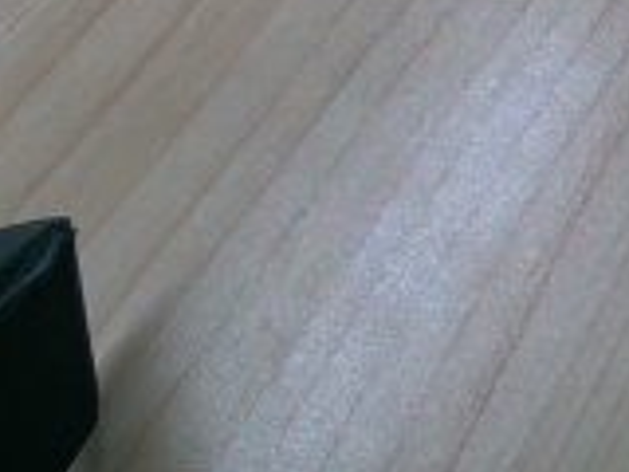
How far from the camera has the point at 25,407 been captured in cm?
7.9

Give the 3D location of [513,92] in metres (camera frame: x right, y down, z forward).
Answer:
(0.028, -0.020, 0.116)

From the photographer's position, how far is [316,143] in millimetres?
117

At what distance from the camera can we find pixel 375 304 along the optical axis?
0.347 feet

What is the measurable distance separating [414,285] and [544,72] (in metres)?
0.036

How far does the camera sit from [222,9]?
12.9 centimetres

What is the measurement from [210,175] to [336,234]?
0.019 m

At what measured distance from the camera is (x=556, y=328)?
0.330 feet

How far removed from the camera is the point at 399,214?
0.110 m

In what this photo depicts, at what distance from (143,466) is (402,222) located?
4.3 centimetres

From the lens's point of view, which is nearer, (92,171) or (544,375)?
(544,375)

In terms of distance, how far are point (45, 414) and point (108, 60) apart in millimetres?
62

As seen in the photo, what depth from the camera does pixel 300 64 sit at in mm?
123

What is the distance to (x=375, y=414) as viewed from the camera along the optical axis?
0.328ft

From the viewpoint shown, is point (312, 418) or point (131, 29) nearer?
point (312, 418)

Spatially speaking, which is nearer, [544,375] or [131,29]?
[544,375]

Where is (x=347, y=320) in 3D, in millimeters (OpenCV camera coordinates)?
(4, 10, 106)

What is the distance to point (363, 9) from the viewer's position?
12.5 cm

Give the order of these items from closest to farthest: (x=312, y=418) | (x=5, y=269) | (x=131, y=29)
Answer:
(x=5, y=269) < (x=312, y=418) < (x=131, y=29)

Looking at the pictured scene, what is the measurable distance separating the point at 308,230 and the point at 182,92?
1.12 inches

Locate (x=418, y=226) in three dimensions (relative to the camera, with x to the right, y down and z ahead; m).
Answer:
(0.014, -0.001, 0.109)

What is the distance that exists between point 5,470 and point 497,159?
0.068 metres

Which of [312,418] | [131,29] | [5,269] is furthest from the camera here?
[131,29]
